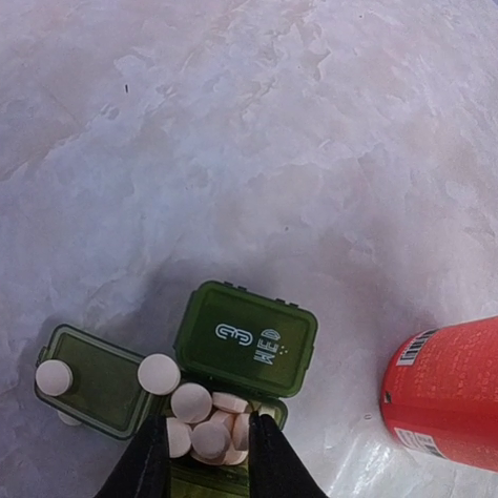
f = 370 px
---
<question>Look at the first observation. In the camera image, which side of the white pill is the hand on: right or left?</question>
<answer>Right.</answer>
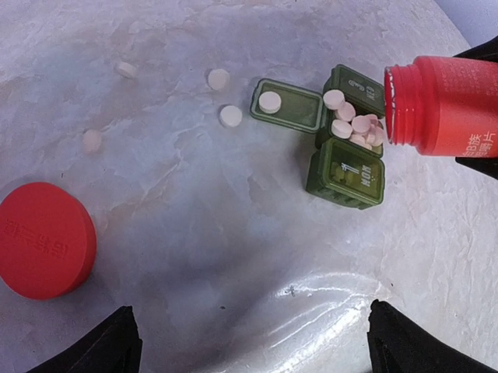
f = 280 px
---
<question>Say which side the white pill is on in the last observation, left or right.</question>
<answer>Right.</answer>
